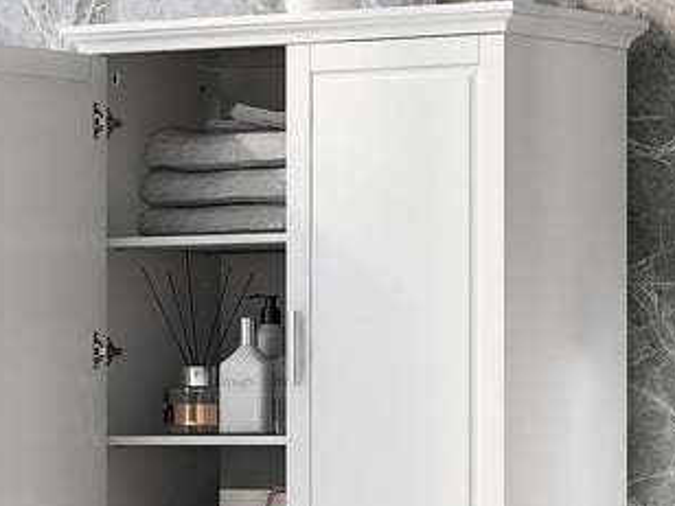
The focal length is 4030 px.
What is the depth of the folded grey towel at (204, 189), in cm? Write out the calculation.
Edge pixels: (140, 188), (285, 185)
Real span ~ 26.5 cm
Span in pixels = sqrt((285 - 140)**2 + (188 - 185)**2) = 145 px
Distance = focal length * real span / span in pixels = 4030 * 26.5 / 145 = 736.5 cm
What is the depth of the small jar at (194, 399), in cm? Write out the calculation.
Edge pixels: (191, 364), (191, 433)
Real span ~ 12.6 cm
Span in pixels = 433 - 364 = 69 px
Distance = focal length * real span / span in pixels = 4030 * 12.6 / 69 = 735.9 cm
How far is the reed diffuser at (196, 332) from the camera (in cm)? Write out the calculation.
Edge pixels: (217, 259), (178, 433)
Real span ~ 34.1 cm
Span in pixels = sqrt((217 - 178)**2 + (433 - 259)**2) = 178 px
Distance = focal length * real span / span in pixels = 4030 * 34.1 / 178 = 772.0 cm
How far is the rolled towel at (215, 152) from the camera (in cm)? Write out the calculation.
Edge pixels: (146, 149), (285, 152)
Real span ~ 25.4 cm
Span in pixels = sqrt((285 - 146)**2 + (152 - 149)**2) = 139 px
Distance = focal length * real span / span in pixels = 4030 * 25.4 / 139 = 736.4 cm
